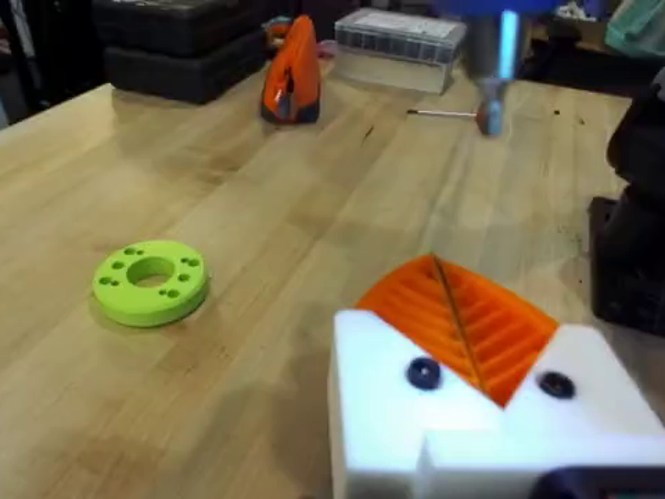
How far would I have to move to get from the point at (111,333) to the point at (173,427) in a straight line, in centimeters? 10.0 cm.
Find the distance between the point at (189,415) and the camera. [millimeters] 322 mm.
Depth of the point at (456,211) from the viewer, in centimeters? 54.3 cm.
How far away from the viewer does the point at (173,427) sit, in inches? 12.4 in.
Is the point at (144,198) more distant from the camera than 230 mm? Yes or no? Yes.
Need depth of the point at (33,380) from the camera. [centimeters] 33.4 cm.
